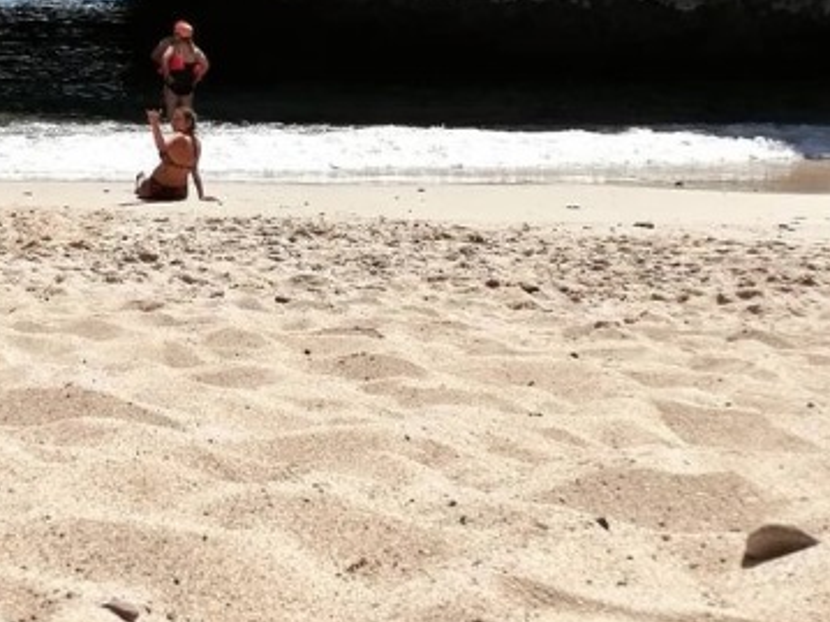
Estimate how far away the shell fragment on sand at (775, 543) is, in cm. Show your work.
Opposite edges: (741, 562), (817, 539)
Actual size ~ 16.2 cm
Apparent size = sqrt((817 - 741)**2 + (562 - 539)**2) = 79 px
Focal length ~ 1470 px
Distance from the camera = focal length * actual size / apparent size = 1470 * 16.2 / 79 = 301.4 cm
